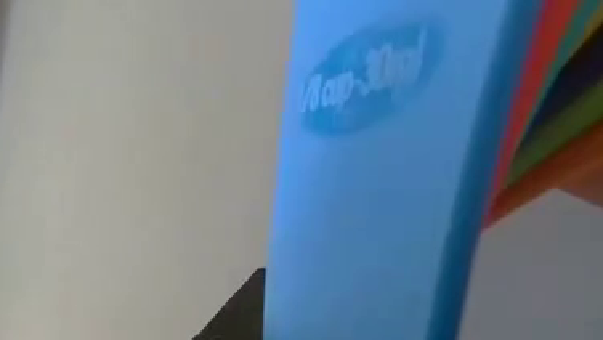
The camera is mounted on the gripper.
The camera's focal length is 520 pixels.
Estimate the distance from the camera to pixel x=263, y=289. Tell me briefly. Roughly 8.9 cm from the viewpoint.
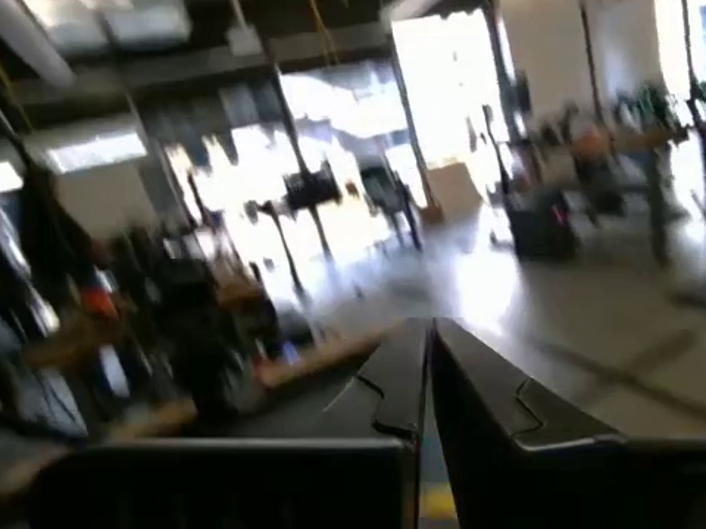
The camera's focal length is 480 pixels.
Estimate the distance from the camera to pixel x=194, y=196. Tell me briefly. Roughly 370.7 cm from the viewpoint.
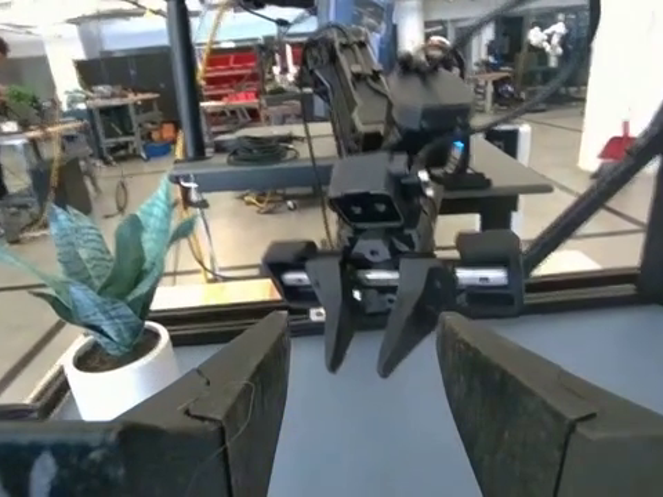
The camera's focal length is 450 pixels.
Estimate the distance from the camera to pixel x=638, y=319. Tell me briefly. Roughly 54.9 cm from the viewpoint.
